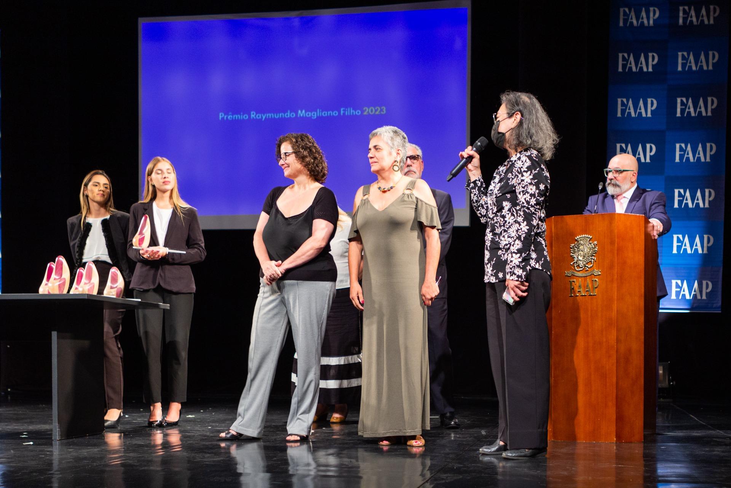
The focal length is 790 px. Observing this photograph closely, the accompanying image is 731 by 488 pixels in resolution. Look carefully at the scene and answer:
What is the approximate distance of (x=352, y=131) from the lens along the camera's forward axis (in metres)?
6.38

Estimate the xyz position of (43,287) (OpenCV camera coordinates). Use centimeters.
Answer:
(-163, 22, 402)

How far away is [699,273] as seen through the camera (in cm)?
622

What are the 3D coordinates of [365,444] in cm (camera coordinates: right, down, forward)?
(0, 94, 372)

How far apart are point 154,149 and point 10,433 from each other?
305 centimetres

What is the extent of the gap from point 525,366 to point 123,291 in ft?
7.36

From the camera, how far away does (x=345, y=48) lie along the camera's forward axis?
21.2ft

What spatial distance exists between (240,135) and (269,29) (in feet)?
3.01

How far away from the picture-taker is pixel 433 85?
6273 mm

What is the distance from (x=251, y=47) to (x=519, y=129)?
3.78 meters

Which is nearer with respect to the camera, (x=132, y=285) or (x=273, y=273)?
(x=273, y=273)

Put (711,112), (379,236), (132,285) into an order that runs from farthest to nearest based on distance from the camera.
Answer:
(711,112), (132,285), (379,236)

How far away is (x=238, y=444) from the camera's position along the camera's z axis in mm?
3715

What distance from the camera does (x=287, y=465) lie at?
3123mm

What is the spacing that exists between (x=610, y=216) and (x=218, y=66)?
12.8 feet

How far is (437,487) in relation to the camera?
270 cm

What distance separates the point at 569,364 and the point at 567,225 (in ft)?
2.30

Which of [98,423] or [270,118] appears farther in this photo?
[270,118]

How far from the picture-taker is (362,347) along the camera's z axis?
13.6 feet

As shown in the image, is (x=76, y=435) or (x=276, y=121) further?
(x=276, y=121)

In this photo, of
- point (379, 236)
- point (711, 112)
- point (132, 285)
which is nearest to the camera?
point (379, 236)

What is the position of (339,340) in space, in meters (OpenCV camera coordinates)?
(-0.15, 0.57, 4.73)

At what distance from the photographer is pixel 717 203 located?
623cm
